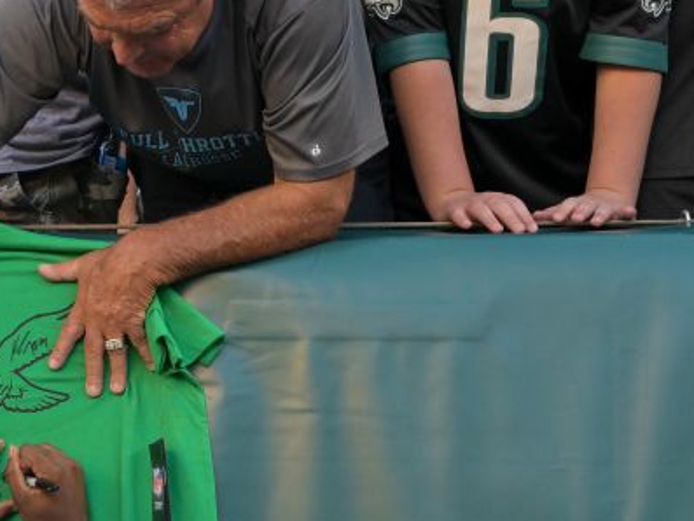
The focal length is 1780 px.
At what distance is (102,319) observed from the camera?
8.50 ft

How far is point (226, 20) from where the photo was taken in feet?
8.79

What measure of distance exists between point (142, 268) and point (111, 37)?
34 cm

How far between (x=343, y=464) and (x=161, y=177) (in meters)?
0.61

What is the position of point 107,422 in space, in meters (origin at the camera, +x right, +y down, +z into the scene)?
(-0.35, 0.24, 2.62)

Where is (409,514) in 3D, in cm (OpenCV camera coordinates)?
(9, 37, 262)

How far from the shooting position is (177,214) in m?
3.00

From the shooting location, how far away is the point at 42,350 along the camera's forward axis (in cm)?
267

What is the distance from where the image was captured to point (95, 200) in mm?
3337

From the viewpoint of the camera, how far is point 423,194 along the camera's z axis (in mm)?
2965

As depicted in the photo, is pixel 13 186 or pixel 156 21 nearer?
pixel 156 21

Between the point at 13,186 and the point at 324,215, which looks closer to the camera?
the point at 324,215

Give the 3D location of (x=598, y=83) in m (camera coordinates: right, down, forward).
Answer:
(0.42, -0.30, 3.08)

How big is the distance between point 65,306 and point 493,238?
2.17 ft

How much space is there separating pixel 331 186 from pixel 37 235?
48 centimetres

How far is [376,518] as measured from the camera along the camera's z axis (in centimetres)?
262

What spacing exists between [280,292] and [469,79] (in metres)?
0.64

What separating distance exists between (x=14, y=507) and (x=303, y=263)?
0.57 meters

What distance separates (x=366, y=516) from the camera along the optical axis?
8.59 ft

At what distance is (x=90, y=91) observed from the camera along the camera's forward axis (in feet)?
9.23
